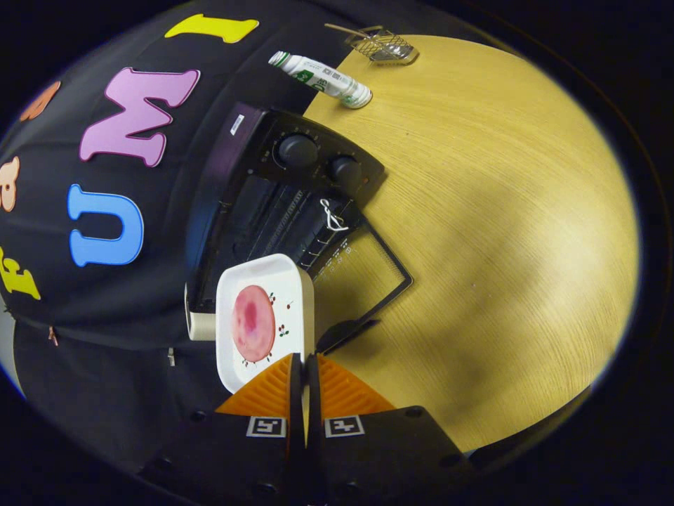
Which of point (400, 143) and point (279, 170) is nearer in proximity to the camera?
point (279, 170)

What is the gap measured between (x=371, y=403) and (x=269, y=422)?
4.6cm

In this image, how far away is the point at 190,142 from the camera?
18.97 inches

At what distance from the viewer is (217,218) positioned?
21.4 cm

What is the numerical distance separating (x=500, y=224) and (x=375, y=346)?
22.9 cm

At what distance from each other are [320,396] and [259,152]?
21.2cm

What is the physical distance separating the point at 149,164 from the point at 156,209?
17.1cm

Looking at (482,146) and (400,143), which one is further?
(400,143)

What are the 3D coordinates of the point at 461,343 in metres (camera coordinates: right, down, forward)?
(0.136, 0.106, 0.201)

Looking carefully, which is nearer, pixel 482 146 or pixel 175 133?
pixel 482 146

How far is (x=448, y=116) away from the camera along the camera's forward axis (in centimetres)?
22.6

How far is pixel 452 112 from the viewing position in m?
0.22

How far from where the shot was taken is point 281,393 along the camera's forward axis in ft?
0.29

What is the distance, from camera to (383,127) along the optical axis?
0.31 m

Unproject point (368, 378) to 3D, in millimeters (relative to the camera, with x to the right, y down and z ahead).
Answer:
(50, 200, 278)

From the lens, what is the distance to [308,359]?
0.13m

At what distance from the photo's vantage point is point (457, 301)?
0.21 m
